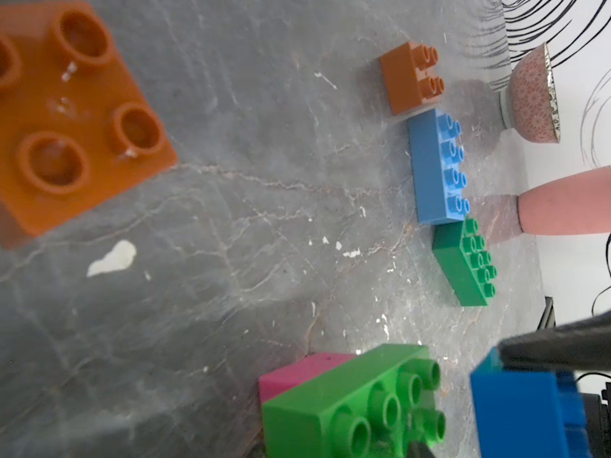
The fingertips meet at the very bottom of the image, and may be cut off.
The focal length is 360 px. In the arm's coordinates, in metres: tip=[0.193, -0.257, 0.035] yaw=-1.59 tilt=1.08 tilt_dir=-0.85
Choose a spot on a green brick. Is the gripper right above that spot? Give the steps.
Green brick: pixel (315, 413)
Spot straight below the gripper: (336, 452)
Error right in the picture ≈ -0.019 m
Error up in the picture ≈ 0.015 m
Picture right, in the arm's axes = (cos(yaw), sin(yaw)) = (cos(-1.59), sin(-1.59)) = (-0.019, -1.000)
Picture up, in the arm's axes = (-sin(yaw), cos(yaw)) = (1.000, -0.019)
Move = error right * picture right + error up * picture up = -0.019 * (-0.019, -1.000) + 0.015 * (1.000, -0.019) = (0.015, 0.019) m
New position = tip + move = (0.193, -0.257) + (0.015, 0.019) = (0.208, -0.238) m
Length of the move = sqrt(0.015^2 + 0.019^2) = 0.024 m
Lined up (within 0.02 m)? 0.024 >= 0.02, so no
